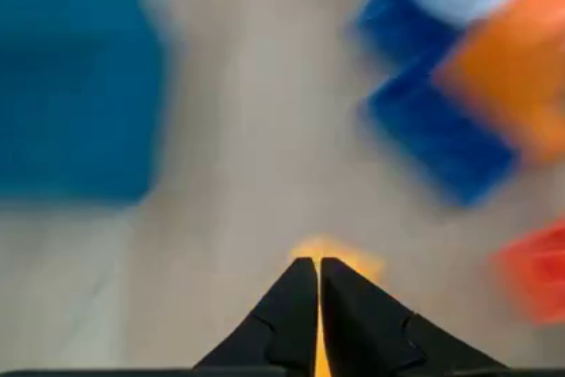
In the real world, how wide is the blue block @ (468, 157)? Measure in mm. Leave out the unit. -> 27
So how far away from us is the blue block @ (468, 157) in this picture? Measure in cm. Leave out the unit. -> 17.8
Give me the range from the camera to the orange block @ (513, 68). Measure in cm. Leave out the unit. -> 16.2
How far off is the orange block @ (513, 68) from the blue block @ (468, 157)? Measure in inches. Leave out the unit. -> 1.4
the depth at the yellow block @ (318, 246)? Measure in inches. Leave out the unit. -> 7.9
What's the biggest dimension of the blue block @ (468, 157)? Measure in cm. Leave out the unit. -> 6.1
